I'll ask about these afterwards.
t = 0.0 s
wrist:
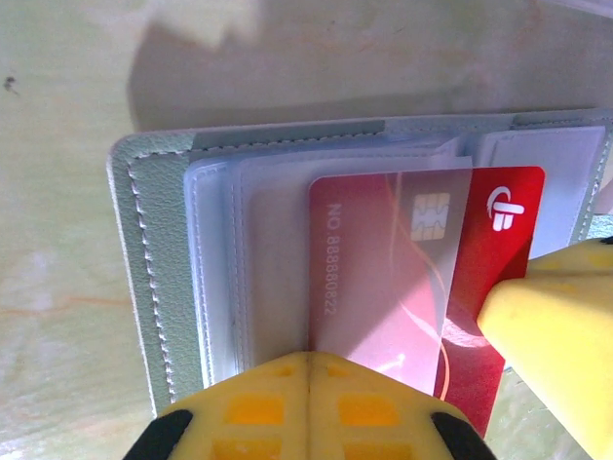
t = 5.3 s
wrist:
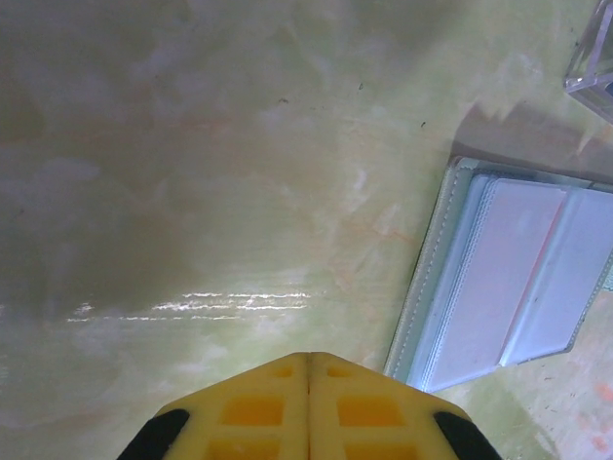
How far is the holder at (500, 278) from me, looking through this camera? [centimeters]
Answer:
16.1cm.
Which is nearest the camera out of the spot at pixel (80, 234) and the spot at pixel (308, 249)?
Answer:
The spot at pixel (80, 234).
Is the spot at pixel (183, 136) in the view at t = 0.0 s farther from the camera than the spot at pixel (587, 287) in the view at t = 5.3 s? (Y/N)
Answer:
N.
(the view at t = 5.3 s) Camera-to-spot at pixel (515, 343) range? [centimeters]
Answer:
19.2cm.
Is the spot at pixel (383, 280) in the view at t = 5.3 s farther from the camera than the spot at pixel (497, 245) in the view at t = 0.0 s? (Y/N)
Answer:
Y.
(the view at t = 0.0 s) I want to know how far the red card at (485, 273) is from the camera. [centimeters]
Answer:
9.4cm.
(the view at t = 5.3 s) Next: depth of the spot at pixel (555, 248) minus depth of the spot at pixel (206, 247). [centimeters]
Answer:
7.3cm.
